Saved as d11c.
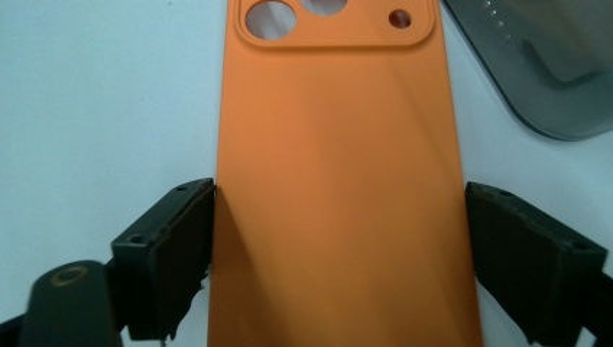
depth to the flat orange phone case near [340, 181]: 8.2 centimetres
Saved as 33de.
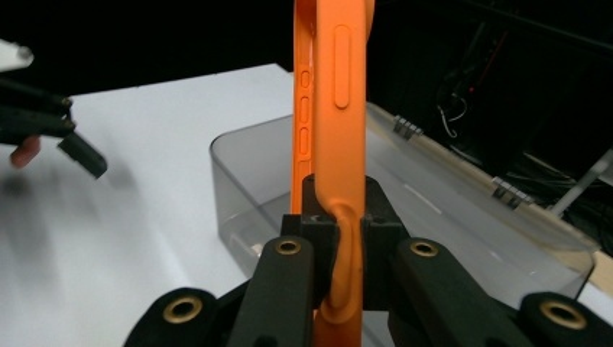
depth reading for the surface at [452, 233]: 33.2 centimetres
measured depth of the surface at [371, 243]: 7.5 centimetres
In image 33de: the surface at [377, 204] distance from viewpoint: 8.4 centimetres
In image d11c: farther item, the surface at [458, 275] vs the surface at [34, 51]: the surface at [34, 51]
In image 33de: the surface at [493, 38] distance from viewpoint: 133.5 centimetres
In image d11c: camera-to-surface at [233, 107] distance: 8.8 centimetres
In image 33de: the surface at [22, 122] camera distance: 23.7 centimetres
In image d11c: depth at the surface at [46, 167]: 10.6 centimetres
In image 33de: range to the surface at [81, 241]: 26.6 centimetres
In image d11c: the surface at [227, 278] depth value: 7.6 centimetres
